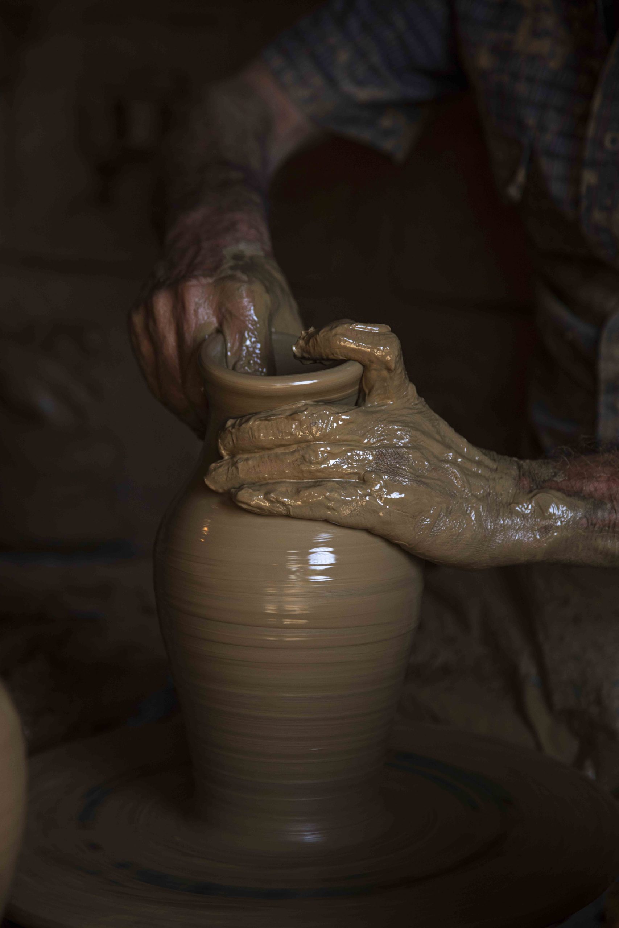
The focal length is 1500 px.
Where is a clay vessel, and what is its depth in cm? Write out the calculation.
Pixel: (281, 642)
Edges: (277, 338), (304, 850)
Span in pixels = √((304 - 277)² + (850 - 338)²) = 513 px
Actual span ≈ 30.0 cm
Depth = focal length × actual span / span in pixels = 1500 × 30.0 / 513 = 87.7 cm
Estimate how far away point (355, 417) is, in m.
0.861
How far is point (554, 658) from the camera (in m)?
1.264
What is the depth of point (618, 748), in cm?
118.2
